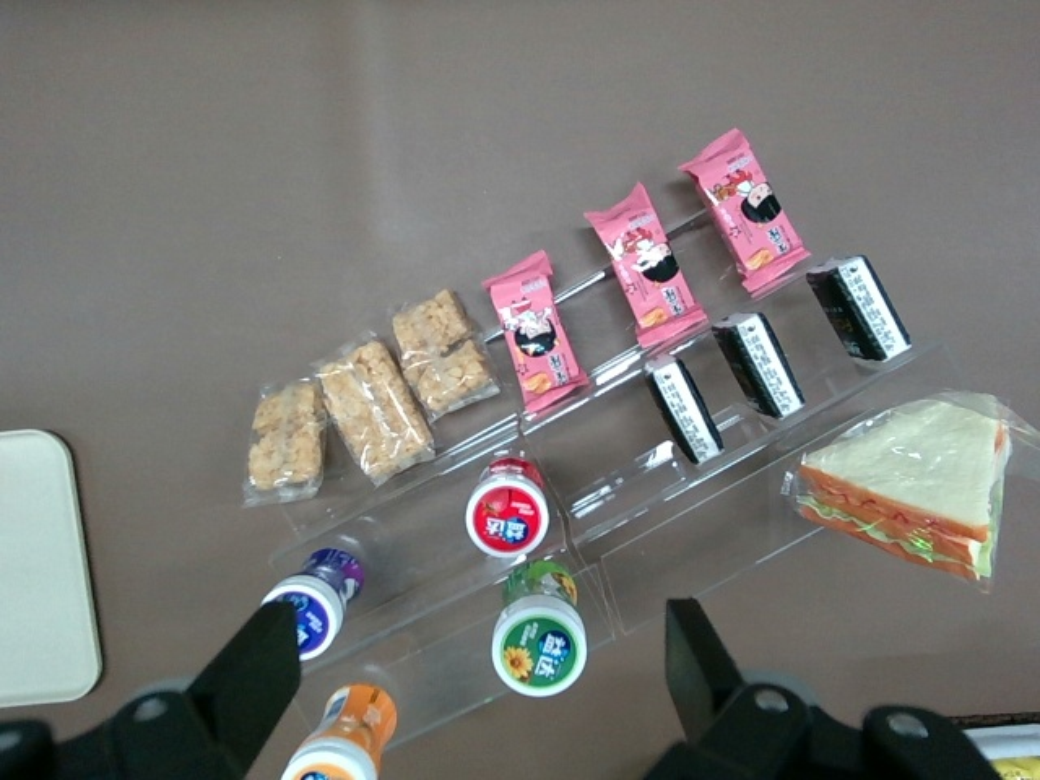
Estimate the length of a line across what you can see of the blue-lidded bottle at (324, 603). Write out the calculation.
Actual span: about 4.8 cm
Opposite edges: (297, 572), (342, 624)
Apparent span = sqrt((342 - 297)^2 + (624 - 572)^2) = 69 px
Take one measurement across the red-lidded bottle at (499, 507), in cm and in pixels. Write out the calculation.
Actual span: about 5.4 cm
Opposite edges: (467, 507), (548, 507)
Apparent span = 548 - 467 = 81 px
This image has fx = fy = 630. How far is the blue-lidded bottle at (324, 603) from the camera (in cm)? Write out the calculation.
Distance = focal length * actual span / apparent span = 630 * 4.8 / 69 = 43.8 cm
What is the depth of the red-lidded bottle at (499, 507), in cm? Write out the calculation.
Distance = focal length * actual span / apparent span = 630 * 5.4 / 81 = 42.0 cm
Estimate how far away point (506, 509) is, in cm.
41.6
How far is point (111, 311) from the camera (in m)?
0.586
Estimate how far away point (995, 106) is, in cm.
55.2
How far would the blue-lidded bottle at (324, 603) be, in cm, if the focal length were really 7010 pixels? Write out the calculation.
Distance = focal length * actual span / apparent span = 7010 * 4.8 / 69 = 487.7 cm
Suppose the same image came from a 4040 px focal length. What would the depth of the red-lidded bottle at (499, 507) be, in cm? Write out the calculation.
Distance = focal length * actual span / apparent span = 4040 * 5.4 / 81 = 269.3 cm
